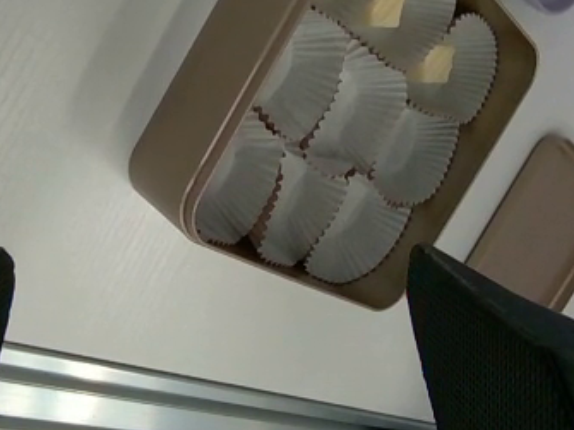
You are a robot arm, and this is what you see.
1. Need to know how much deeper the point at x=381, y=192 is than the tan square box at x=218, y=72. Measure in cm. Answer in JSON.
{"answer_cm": 10.4}
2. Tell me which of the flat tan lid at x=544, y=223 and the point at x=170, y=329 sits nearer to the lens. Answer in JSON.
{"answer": "point at x=170, y=329"}
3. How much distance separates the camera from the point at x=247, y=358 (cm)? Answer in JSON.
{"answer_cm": 45.5}
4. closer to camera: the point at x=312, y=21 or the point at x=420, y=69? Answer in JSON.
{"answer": "point at x=312, y=21"}
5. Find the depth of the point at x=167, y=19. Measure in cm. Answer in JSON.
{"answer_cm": 31.1}
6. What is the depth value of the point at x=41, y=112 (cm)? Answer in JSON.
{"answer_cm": 29.2}
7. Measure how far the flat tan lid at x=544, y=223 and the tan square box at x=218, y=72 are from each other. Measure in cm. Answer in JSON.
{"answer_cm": 40.7}
